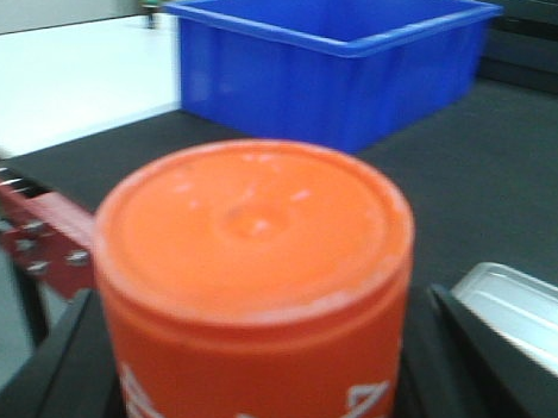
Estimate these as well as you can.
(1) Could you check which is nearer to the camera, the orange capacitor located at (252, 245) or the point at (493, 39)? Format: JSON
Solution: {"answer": "orange capacitor located at (252, 245)"}
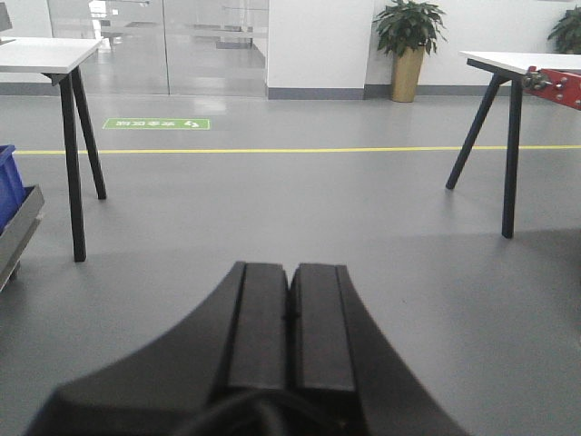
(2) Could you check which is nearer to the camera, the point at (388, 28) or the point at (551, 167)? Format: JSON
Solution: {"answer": "point at (551, 167)"}
